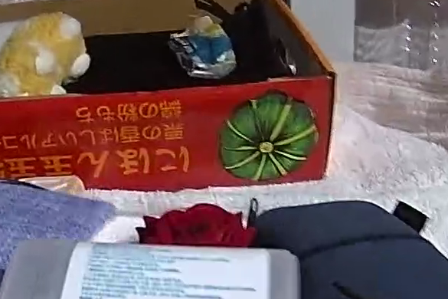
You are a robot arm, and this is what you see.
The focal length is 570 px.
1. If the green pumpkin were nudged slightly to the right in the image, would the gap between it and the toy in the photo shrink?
no
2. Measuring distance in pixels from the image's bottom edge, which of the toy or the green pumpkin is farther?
the toy
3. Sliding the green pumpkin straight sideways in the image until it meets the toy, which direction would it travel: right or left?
left
